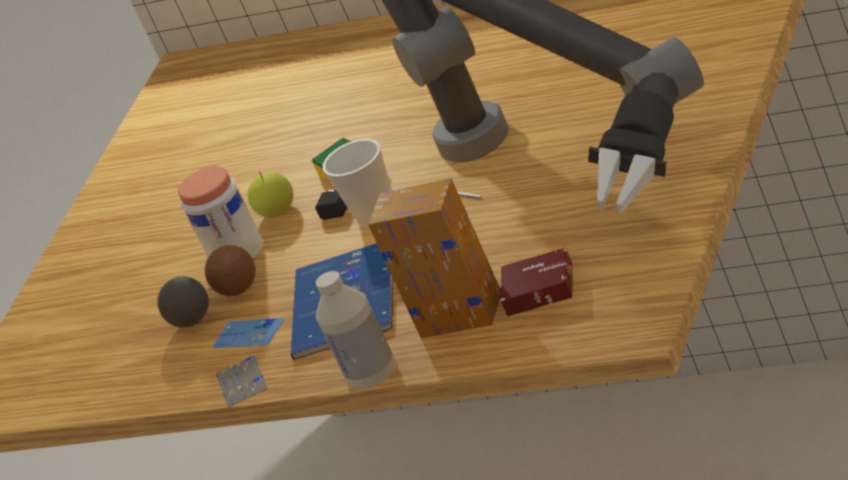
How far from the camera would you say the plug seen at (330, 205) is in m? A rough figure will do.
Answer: 4.2
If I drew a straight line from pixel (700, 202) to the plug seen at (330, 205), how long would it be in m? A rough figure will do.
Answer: 0.5
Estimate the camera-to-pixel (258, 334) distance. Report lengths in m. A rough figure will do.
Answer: 4.1
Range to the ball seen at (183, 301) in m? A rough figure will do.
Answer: 4.1
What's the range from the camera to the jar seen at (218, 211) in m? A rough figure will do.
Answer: 4.2
